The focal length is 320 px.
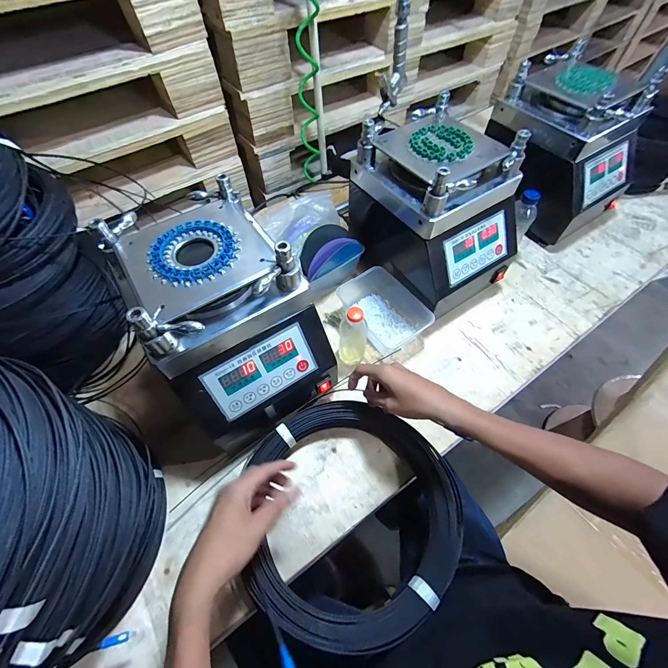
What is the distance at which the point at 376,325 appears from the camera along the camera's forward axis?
66.5 cm

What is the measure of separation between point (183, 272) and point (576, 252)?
88.9cm

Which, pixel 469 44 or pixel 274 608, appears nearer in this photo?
pixel 274 608

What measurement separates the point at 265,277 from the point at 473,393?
44.1 centimetres

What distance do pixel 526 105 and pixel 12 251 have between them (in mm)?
982

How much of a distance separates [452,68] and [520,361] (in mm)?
1124

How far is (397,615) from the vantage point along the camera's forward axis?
1.324ft

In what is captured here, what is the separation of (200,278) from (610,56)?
2.60 m

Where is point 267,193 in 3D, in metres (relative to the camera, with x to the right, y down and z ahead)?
(-0.206, -0.437, 0.995)

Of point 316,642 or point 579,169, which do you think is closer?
point 316,642

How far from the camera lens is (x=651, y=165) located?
848 millimetres

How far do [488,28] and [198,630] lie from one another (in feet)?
5.40

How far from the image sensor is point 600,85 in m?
0.65

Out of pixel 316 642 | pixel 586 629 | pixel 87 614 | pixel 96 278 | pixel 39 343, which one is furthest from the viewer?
pixel 96 278

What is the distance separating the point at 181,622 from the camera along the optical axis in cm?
28.7

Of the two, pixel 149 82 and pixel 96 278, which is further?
pixel 149 82

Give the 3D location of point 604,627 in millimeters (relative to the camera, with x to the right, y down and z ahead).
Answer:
(212, 231, 251)

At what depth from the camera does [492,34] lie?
1.10 meters

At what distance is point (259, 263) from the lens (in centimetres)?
41.0

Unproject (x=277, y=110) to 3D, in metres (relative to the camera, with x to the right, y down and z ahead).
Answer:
(-0.150, -0.590, 0.842)

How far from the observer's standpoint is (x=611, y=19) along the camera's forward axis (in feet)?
5.21

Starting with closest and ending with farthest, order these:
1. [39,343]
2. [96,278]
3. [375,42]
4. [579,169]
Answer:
[39,343] < [96,278] < [579,169] < [375,42]

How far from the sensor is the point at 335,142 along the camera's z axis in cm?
101.9
